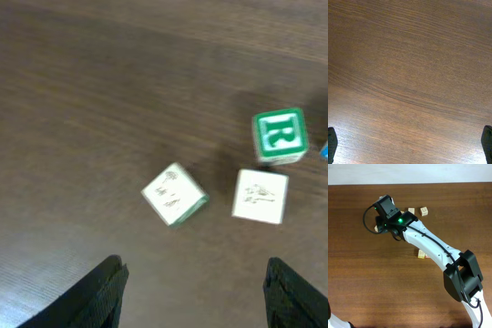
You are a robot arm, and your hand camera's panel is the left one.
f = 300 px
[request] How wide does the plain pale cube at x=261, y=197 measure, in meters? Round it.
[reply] About 0.03 m.
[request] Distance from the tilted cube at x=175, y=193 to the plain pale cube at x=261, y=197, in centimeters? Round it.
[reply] About 6 cm.
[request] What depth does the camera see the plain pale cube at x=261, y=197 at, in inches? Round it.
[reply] About 7 in.
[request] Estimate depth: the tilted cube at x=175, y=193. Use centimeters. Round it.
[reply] About 20 cm.
